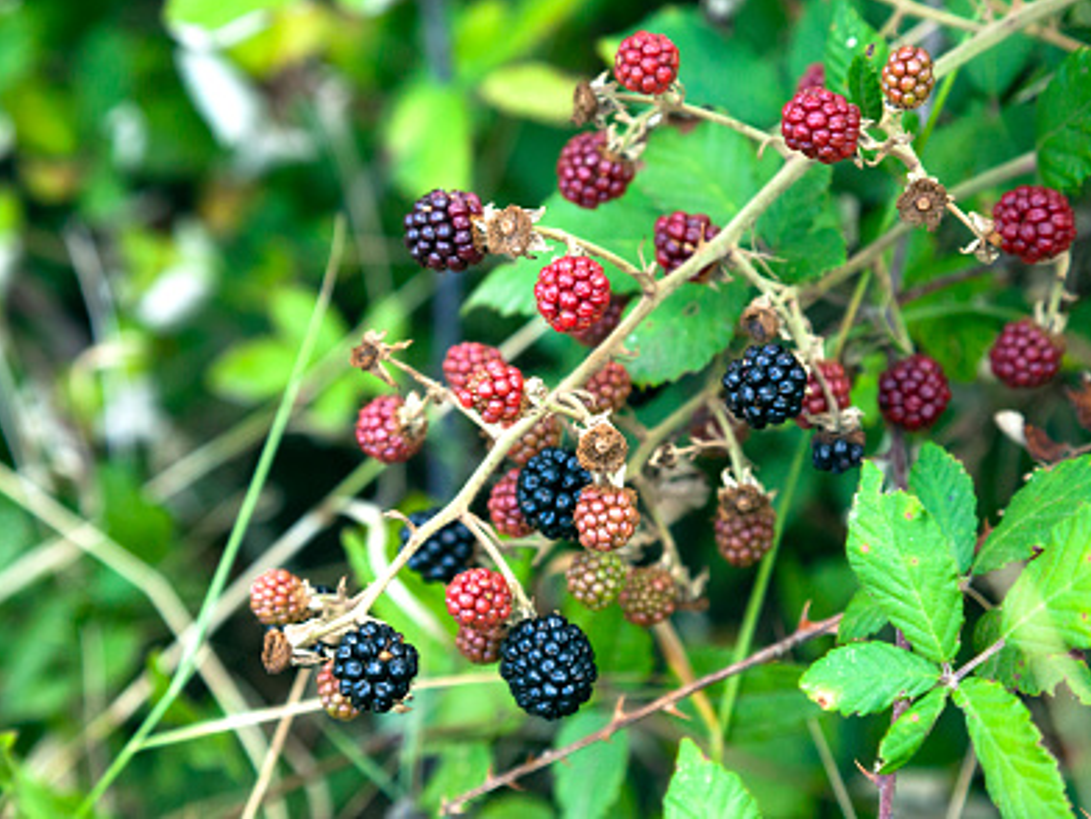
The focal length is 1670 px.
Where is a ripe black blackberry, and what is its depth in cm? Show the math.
Location: (549, 667)
Edge pixels: (527, 619), (569, 714)
Size in pixels = sqrt((569 - 527)^2 + (714 - 619)^2) = 104 px
Actual size ≈ 1.7 cm
Distance from the camera = focal length * actual size / size in pixels = 1670 * 1.7 / 104 = 27.3 cm
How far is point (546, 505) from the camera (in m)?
0.28
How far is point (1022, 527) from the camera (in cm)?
28.5
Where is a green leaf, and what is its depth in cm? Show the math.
Location: (905, 566)
Edge pixels: (864, 469), (950, 658)
Size in pixels = sqrt((950 - 864)^2 + (658 - 469)^2) = 208 px
Actual size ≈ 3.4 cm
Distance from the camera = focal length * actual size / size in pixels = 1670 * 3.4 / 208 = 27.3 cm
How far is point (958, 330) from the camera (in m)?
0.34
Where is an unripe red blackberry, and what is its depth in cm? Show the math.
Location: (1033, 224)
Edge pixels: (994, 218), (1075, 229)
Size in pixels = sqrt((1075 - 994)^2 + (229 - 218)^2) = 82 px
Actual size ≈ 1.4 cm
Distance from the camera = focal length * actual size / size in pixels = 1670 * 1.4 / 82 = 28.5 cm
